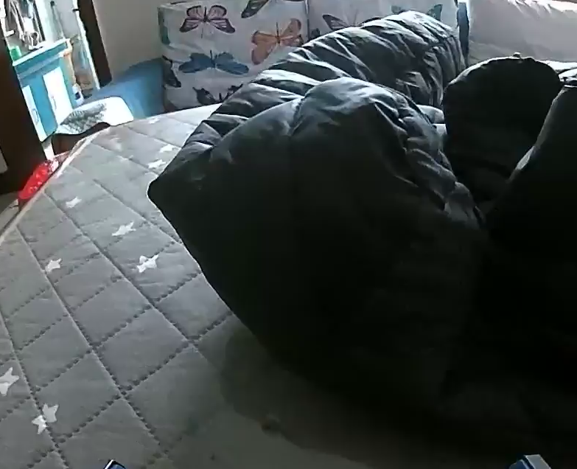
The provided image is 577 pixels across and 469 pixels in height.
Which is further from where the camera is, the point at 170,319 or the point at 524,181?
the point at 170,319

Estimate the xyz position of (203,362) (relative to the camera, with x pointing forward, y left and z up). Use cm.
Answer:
(29.1, 5.7, -8.4)

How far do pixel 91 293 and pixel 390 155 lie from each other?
29.1 centimetres

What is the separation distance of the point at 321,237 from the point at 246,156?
0.195ft

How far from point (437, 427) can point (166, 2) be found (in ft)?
7.355

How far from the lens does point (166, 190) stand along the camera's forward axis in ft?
0.844

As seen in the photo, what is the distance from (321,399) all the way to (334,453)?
37 millimetres

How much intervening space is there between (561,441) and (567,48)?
218.7 centimetres

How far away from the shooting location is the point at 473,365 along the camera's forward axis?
204 mm

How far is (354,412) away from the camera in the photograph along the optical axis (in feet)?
0.794

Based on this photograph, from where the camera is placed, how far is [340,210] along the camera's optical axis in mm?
212

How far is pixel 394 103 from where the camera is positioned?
227 mm

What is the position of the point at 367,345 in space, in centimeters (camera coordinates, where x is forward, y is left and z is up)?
(21.5, -3.8, -5.4)

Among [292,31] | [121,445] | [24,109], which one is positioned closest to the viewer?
[121,445]

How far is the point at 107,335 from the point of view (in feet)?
1.073

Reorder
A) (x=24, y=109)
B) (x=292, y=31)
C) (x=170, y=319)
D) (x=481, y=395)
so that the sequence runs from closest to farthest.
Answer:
(x=481, y=395)
(x=170, y=319)
(x=292, y=31)
(x=24, y=109)

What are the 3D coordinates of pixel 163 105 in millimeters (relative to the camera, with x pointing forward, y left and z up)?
(2035, 582, 624)

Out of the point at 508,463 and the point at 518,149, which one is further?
the point at 518,149

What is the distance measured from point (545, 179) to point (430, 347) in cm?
10.0

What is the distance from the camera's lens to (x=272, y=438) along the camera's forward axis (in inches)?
9.28

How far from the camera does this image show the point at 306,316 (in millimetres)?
229

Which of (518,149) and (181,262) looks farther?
(181,262)

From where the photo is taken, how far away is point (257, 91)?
34.3 cm
